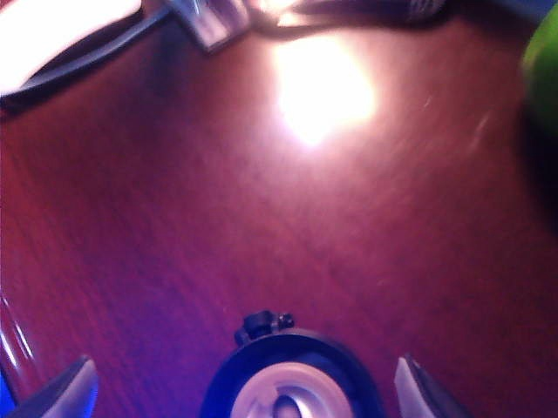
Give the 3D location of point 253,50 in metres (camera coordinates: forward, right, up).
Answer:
(0.246, -0.019, 0.097)

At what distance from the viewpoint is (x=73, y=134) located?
234mm

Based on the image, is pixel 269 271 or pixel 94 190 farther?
pixel 94 190

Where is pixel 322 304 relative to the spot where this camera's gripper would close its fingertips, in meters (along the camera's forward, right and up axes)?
(0.087, 0.026, -0.007)

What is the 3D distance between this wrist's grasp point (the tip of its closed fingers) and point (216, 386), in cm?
4.6

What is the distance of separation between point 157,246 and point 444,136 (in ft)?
0.525

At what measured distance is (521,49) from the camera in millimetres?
227

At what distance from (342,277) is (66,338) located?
5.28 inches

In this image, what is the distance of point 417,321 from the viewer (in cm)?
17.6

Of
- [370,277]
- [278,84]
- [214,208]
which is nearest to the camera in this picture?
[370,277]

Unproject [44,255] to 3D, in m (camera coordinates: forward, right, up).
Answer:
(0.207, -0.124, -0.025)

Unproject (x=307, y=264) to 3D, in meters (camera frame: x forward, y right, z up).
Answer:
(0.191, 0.011, -0.027)

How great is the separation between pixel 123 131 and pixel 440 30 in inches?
7.75

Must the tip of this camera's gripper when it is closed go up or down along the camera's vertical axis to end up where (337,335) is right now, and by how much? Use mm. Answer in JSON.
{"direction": "down", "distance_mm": 20}

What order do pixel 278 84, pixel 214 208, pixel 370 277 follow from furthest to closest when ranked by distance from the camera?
pixel 278 84
pixel 214 208
pixel 370 277

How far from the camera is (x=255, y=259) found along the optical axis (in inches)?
7.65

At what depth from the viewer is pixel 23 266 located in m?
0.206

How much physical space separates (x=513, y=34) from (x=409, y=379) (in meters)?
0.226

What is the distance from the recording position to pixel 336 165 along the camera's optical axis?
210 millimetres

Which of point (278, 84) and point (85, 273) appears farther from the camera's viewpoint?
point (278, 84)

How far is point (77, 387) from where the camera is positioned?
8.2cm

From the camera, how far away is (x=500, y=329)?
0.561 ft

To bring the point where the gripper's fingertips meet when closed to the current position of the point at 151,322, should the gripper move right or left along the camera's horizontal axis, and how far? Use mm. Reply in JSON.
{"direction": "left", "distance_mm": 54}

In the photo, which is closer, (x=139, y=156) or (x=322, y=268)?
(x=322, y=268)

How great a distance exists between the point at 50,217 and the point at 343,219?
6.18 inches

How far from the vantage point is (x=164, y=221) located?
0.207m

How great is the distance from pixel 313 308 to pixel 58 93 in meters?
0.204
